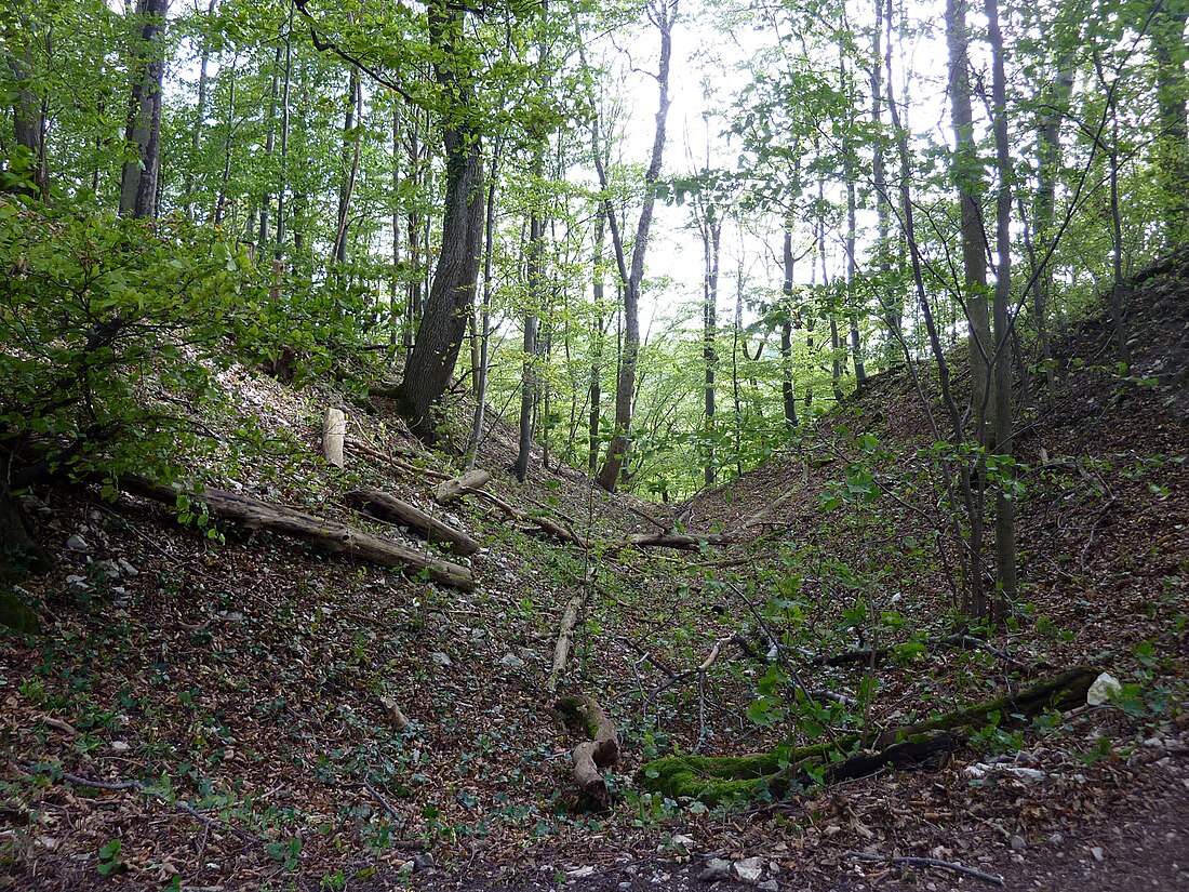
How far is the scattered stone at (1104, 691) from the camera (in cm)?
371.3
